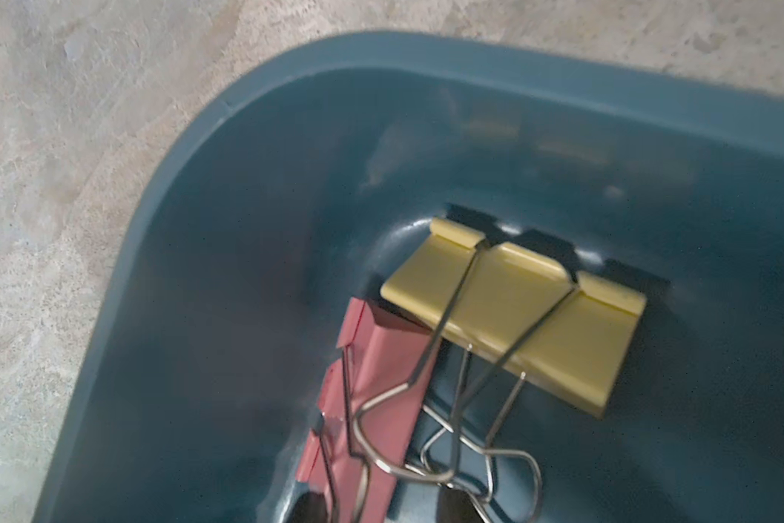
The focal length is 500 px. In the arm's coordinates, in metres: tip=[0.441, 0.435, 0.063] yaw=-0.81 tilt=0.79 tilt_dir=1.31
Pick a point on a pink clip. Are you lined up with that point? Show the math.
Pink clip: pixel (373, 396)
Going straight down, the gripper lands at: (444, 472)
Offset right in the image ≈ -0.012 m
Offset up in the image ≈ 0.018 m
Image right, in the arm's axes = (cos(yaw), sin(yaw)) = (cos(-0.81), sin(-0.81)) = (0.689, -0.724)
Image up, in the arm's axes = (-sin(yaw), cos(yaw)) = (0.724, 0.689)
Move = offset right × image right + offset up × image up = -0.012 × (0.689, -0.724) + 0.018 × (0.724, 0.689) = (0.005, 0.021) m
Goal = tip + move = (0.441, 0.435) + (0.005, 0.021) = (0.446, 0.456) m
Length of the move = √(0.005² + 0.021²) = 0.022 m
Lined up (within 0.02 m)? 0.022 ≥ 0.02, so no
